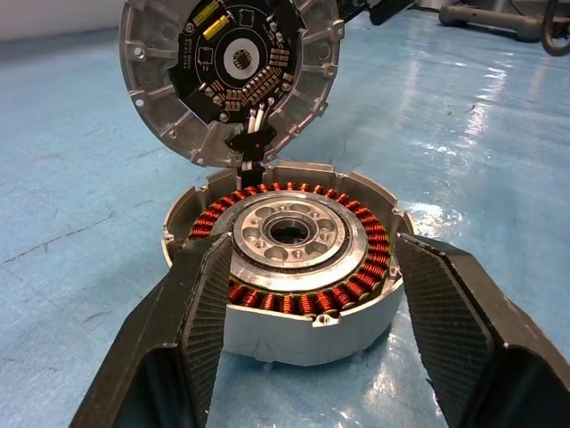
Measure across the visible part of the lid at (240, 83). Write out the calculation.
Physical size ≈ 8.7 cm
Opposite edges: (126, 83), (331, 83)
Size in the image = 331 - 126 = 205 px
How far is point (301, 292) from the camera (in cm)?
11.5
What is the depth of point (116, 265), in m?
0.158
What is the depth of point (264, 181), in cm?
16.9
